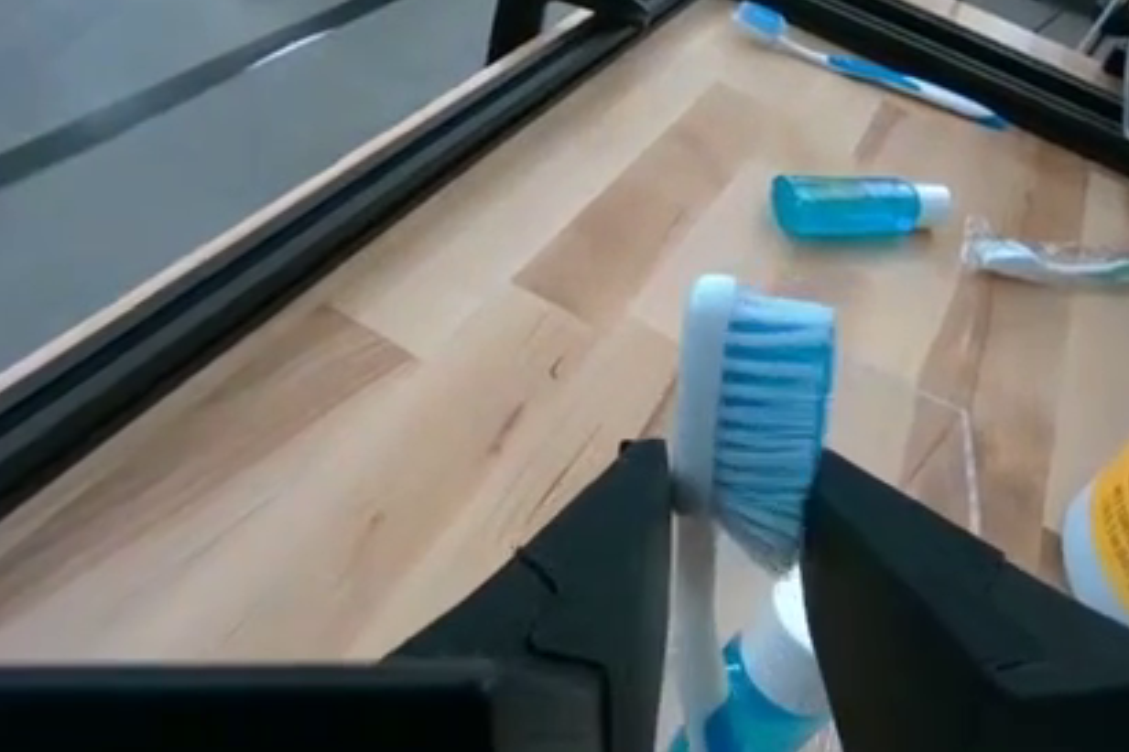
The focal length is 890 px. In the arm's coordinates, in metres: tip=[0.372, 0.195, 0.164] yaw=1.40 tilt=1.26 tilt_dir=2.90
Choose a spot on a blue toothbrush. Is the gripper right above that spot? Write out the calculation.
Blue toothbrush: at (762, 407)
Where the gripper would land: (735, 482)
Gap right in the image: about 0.000 m
Gap up in the image: about 0.000 m
Image right, in the arm's axes = (cos(yaw), sin(yaw)) = (cos(1.40), sin(1.40)) = (0.170, 0.985)
Image up, in the arm's axes = (-sin(yaw), cos(yaw)) = (-0.985, 0.170)
Move = gap right * image right + gap up * image up = 0.000 * (0.170, 0.985) + 0.000 * (-0.985, 0.170) = (0.000, 0.000) m
Goal = tip + move = (0.372, 0.195) + (0.000, 0.000) = (0.372, 0.195) m
Distance to move = sqrt(0.000^2 + 0.000^2) = 0.000 m
Lined up (within 0.02 m)? 0.000 < 0.02, so yes
